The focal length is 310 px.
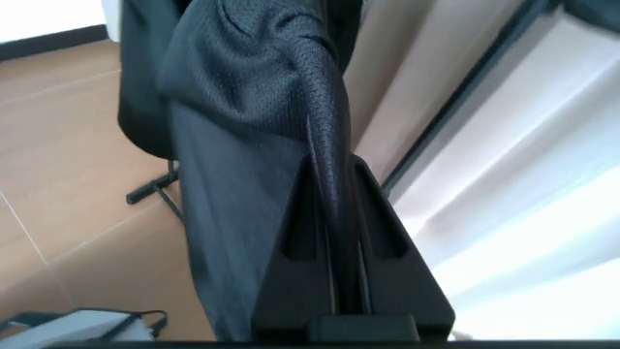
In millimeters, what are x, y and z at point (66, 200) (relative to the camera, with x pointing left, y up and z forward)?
(866, -86, 1109)

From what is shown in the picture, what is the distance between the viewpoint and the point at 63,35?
1495mm

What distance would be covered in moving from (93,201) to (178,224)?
314 millimetres

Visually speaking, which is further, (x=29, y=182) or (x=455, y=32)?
(x=29, y=182)

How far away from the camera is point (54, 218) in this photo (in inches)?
41.79

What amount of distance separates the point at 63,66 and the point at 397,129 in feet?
5.20

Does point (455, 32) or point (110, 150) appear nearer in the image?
point (455, 32)

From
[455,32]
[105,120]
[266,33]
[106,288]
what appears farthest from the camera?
[105,120]

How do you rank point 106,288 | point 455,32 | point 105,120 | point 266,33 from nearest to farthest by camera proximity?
1. point 266,33
2. point 455,32
3. point 106,288
4. point 105,120

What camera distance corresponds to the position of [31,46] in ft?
4.63

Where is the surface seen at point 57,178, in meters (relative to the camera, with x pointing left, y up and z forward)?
(0.924, -0.010, 1.142)

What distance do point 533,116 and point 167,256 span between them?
1137mm

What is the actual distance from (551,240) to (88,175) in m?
1.50

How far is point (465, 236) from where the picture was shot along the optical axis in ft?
2.86

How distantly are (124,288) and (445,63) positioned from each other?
112.2 centimetres

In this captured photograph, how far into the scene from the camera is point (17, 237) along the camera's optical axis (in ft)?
3.27

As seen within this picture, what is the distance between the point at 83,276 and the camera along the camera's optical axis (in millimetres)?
993

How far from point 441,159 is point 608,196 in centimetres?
31.2

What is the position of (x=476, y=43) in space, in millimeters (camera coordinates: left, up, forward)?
(-297, 234, 543)

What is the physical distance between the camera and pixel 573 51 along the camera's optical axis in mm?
466

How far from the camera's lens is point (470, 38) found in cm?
54.0

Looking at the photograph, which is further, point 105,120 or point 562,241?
point 105,120

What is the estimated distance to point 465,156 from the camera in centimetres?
70.7
